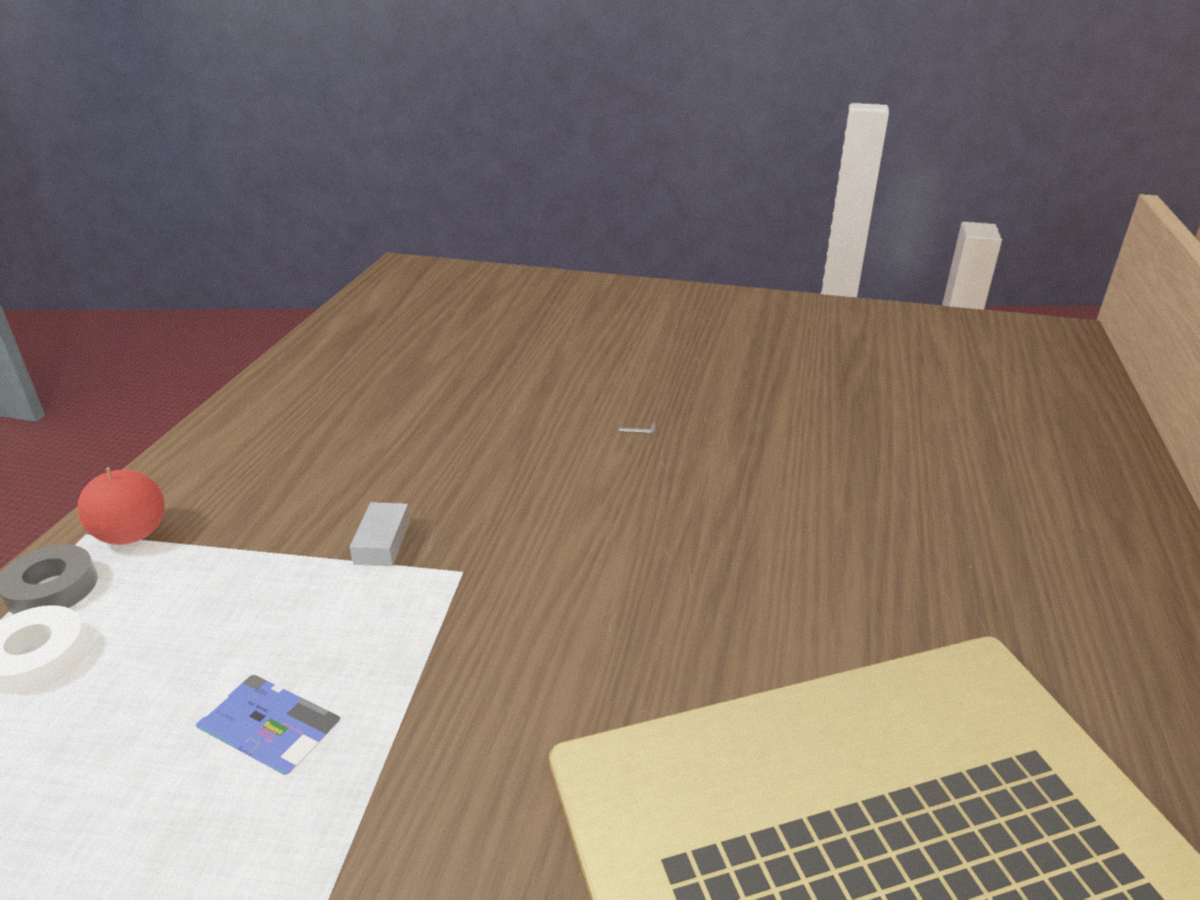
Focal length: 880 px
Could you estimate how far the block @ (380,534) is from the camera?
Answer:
757 mm
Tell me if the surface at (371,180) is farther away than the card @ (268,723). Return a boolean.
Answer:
true
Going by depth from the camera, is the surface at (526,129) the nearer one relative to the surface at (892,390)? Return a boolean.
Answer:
false
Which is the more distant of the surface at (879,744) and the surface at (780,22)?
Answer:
the surface at (780,22)
